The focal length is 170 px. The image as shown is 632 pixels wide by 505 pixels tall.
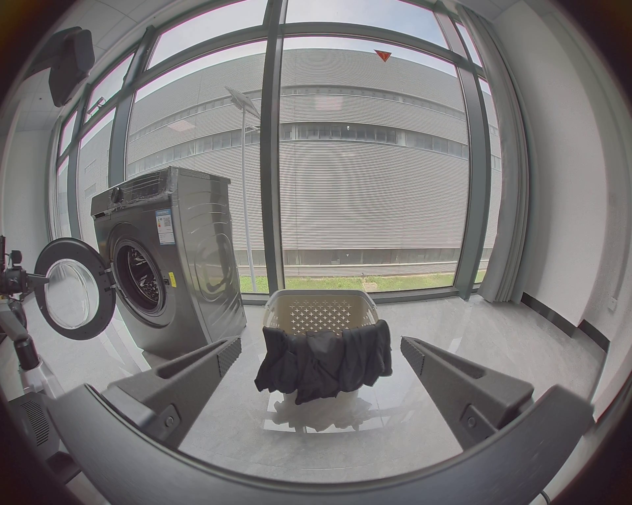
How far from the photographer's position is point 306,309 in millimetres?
704

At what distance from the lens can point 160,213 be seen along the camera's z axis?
0.40 m

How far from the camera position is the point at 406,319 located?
0.97m

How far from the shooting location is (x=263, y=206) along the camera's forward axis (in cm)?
89.6

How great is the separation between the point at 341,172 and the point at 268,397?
1.21 metres

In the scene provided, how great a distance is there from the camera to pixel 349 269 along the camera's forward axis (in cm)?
117.9

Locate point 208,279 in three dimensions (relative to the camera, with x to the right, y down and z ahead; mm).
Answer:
(-421, 108, 597)

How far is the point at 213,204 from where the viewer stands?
63.1 cm

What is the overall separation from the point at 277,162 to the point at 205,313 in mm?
890

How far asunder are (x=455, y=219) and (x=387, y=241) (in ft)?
1.97

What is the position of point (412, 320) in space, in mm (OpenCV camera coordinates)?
(612, 433, 961)

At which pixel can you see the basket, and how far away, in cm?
(319, 309), 70.3 cm

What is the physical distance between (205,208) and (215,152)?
65.4cm

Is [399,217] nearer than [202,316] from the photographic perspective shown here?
No

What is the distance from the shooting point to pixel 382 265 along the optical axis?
1173 mm

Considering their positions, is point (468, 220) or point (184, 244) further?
point (468, 220)

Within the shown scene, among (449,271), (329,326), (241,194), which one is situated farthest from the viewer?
(449,271)

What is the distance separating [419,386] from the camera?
53.0 cm
